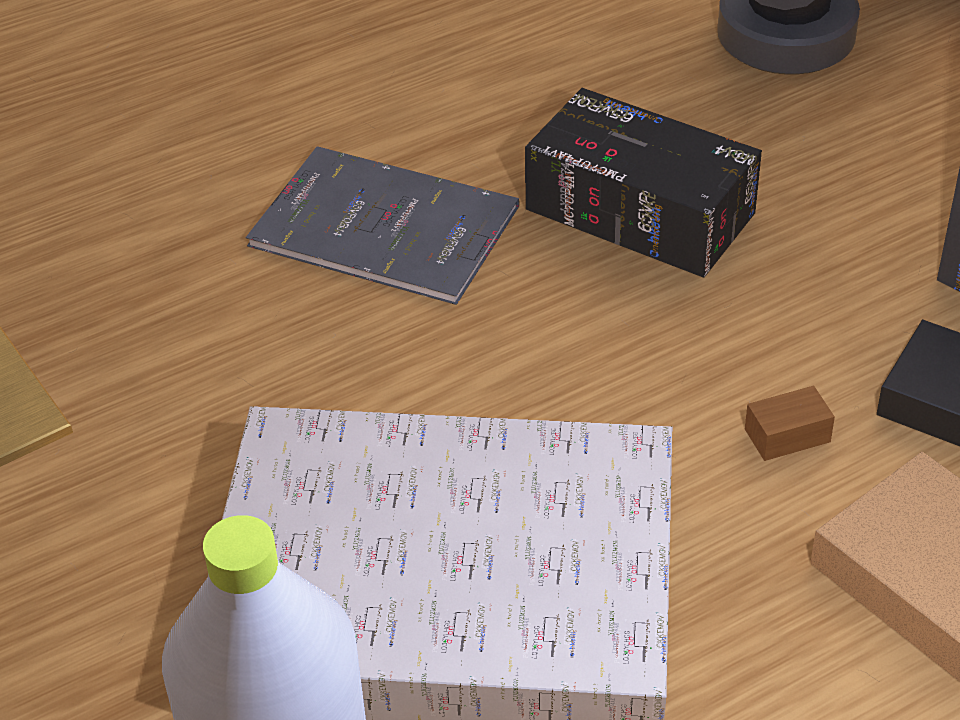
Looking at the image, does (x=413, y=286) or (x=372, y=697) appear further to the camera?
(x=413, y=286)

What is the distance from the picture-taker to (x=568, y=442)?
45.46 inches

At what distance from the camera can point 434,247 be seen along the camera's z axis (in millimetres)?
1357

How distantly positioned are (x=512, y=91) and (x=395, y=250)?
223mm

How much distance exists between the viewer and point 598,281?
134.0 centimetres

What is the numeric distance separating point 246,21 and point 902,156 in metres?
0.571

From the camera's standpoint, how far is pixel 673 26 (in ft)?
5.131

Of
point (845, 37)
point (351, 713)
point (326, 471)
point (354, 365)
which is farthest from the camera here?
point (845, 37)

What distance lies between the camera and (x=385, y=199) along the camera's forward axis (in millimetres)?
1398

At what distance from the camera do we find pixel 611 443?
3.783ft

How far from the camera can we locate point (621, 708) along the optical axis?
1.030 m

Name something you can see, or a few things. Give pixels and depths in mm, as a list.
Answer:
- box (642, 181): 1322 mm
- book (384, 224): 1377 mm

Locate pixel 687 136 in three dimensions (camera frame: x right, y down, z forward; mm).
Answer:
(154, -166, 1357)

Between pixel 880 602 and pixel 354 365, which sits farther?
pixel 354 365

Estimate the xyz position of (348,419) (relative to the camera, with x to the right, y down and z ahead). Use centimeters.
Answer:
(-8.4, 3.8, 117.4)

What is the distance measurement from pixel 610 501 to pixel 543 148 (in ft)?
1.108

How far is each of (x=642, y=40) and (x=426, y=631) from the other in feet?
2.220

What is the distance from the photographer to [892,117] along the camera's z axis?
146.7 centimetres
